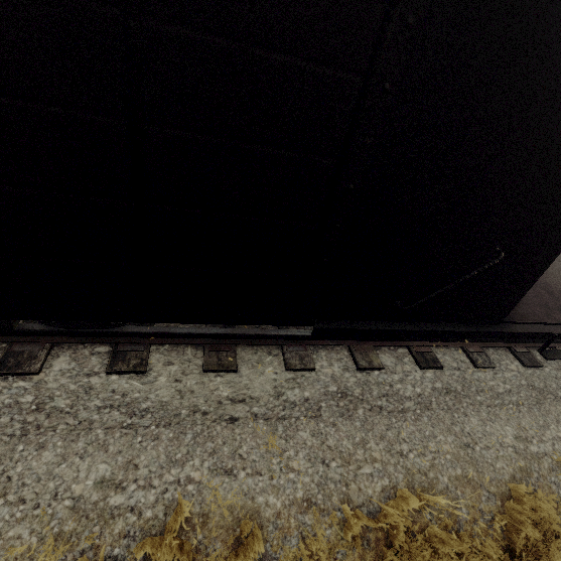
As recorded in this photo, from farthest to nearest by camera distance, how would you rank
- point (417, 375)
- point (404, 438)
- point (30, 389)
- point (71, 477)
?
1. point (417, 375)
2. point (404, 438)
3. point (30, 389)
4. point (71, 477)

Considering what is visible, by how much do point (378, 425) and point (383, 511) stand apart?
0.91 meters

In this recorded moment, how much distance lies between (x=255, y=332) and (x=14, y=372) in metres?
2.56

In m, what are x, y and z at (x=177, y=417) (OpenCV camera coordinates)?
(-1.10, 1.48, 3.57)

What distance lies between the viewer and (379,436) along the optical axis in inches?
154

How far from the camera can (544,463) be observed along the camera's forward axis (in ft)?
13.4

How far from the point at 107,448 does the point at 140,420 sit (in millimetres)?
362

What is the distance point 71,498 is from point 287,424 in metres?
2.11

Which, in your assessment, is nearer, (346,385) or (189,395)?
(189,395)

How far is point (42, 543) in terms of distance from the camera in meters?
2.68

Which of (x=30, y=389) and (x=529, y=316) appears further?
(x=529, y=316)

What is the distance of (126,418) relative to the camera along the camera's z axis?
3451 millimetres

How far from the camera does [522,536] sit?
132 inches

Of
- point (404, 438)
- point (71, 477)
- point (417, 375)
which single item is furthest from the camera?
point (417, 375)

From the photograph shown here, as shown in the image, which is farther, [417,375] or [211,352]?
[417,375]

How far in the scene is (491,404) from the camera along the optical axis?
15.2 ft

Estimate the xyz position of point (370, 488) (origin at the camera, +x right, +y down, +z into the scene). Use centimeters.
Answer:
(97, 222, 345)

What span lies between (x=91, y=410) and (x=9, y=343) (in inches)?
48.9

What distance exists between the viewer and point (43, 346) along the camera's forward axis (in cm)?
372

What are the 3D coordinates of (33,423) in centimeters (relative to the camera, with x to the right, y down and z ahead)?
(-238, 138, 325)

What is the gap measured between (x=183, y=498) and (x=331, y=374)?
7.09 ft

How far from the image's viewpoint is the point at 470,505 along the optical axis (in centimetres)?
362

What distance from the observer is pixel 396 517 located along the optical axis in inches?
123
